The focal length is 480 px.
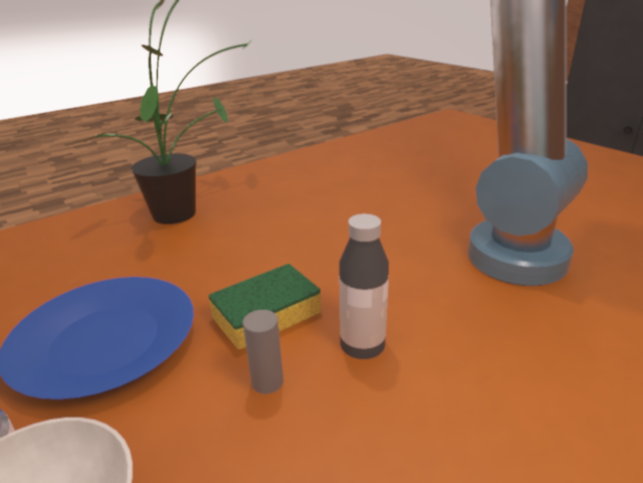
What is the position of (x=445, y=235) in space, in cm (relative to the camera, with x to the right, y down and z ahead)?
(18.4, -0.8, 71.6)

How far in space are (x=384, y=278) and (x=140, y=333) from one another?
28.3 centimetres

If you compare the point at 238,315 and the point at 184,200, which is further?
the point at 184,200

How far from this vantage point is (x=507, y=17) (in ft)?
1.661

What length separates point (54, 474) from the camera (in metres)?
0.382

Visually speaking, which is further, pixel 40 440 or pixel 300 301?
pixel 300 301

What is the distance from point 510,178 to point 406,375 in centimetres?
25.8

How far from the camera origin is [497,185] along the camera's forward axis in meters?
0.571

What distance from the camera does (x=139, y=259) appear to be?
68.5 centimetres

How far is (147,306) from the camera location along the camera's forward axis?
0.578 meters

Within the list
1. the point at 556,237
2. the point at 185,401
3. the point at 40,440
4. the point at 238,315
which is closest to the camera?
the point at 40,440

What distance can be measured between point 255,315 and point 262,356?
0.038 metres

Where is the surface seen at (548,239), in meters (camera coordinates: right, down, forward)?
(0.283, -0.002, 0.602)

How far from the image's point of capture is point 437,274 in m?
0.630

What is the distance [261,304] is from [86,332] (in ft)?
0.664

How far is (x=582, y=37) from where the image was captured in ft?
5.579

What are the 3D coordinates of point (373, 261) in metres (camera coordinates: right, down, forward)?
(0.048, 0.018, 0.446)

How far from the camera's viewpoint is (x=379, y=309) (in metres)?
0.472

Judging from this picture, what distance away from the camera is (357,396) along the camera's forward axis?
45.7 centimetres

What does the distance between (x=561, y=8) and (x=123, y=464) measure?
1.915 ft

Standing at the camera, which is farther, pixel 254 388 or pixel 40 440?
pixel 254 388

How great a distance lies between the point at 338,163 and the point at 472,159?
274mm

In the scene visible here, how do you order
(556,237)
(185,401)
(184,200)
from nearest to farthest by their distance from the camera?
1. (185,401)
2. (556,237)
3. (184,200)
